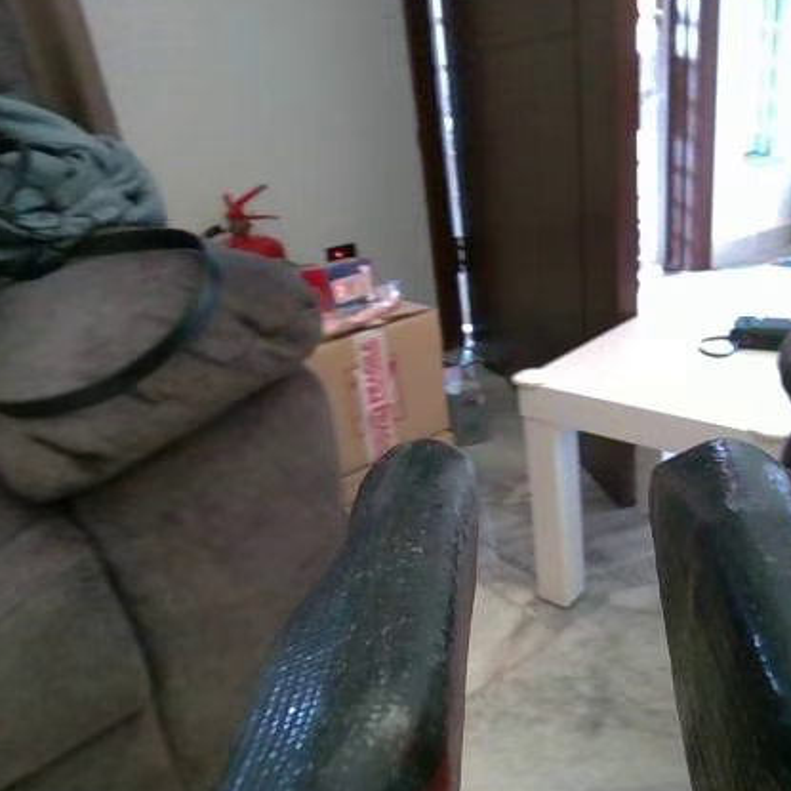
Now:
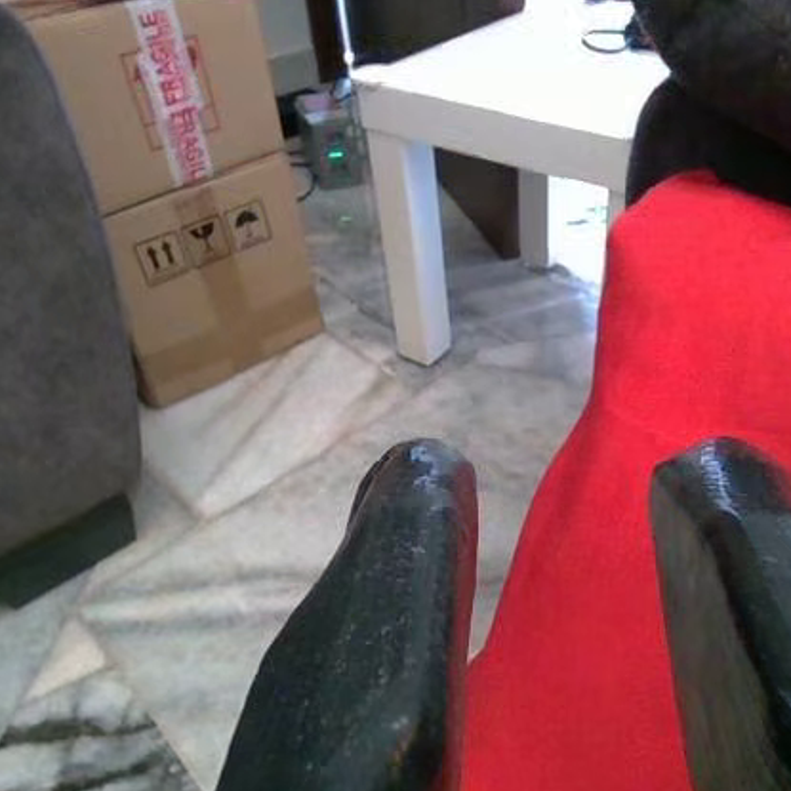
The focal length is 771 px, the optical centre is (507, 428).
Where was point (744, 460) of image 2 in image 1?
on the gripper
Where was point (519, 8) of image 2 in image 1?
[634, 313]
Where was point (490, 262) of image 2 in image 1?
[610, 510]
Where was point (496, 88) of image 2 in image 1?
[634, 388]
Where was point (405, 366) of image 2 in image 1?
[544, 608]
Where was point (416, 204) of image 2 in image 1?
[562, 474]
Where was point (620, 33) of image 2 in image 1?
[727, 339]
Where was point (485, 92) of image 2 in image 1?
[626, 392]
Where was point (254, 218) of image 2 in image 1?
hidden
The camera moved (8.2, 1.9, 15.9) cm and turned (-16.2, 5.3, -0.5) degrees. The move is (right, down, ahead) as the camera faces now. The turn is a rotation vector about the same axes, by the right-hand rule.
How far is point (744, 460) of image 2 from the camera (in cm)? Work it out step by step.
In image 1: it moves with the camera, so can't triangulate
Depth ≈ 9.3 cm
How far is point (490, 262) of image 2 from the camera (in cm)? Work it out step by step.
In image 1: (610, 510)
Lens distortion: small
Corrected for the turn = (610, 510) rotated by (16.2, -5.3, 0.5) degrees = (539, 291)
Disparity in x = 539 - 490 = 49 px
Pixels from centre = 539 - 507 = 32 px
Depth = (focal length * move right - pixels from centre * move ahead) / disparity = (771 * 8.2 - 32 * 15.9) / 49 = (6322.2 - 508.8) / 49 = 5813.4 / 49 = 118.6 cm
